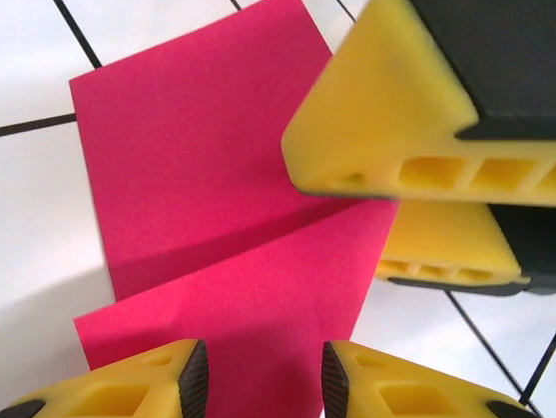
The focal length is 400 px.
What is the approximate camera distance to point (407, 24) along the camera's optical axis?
67 mm

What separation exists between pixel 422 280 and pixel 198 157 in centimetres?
9.1

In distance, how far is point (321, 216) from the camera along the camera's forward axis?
0.428 feet

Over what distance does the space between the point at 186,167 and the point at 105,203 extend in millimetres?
32

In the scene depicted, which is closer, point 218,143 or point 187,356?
point 187,356

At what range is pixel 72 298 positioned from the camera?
0.388 feet

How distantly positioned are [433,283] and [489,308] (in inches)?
4.01

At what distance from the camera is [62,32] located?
16.5 centimetres

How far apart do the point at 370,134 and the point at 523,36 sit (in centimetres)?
2.7

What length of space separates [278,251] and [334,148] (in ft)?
0.133

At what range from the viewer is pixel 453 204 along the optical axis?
12.1 cm

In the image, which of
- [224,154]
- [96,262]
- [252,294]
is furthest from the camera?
[224,154]

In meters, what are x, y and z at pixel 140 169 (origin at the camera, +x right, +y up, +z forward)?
(-0.052, 0.015, 0.146)

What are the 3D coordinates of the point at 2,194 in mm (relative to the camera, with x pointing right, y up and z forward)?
(-89, 5, 123)

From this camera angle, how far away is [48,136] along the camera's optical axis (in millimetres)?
140

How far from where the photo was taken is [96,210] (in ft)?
0.443

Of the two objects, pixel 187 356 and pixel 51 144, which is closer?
pixel 187 356

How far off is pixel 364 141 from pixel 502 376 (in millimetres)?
171

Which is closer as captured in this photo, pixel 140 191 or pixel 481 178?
pixel 481 178

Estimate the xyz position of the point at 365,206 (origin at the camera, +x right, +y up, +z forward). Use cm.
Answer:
(2.5, 0.1, 11.3)

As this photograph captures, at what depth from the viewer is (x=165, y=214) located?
14.0 cm

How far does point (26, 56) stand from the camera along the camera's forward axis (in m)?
0.151

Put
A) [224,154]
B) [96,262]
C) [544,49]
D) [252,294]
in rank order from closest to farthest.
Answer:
[544,49], [252,294], [96,262], [224,154]
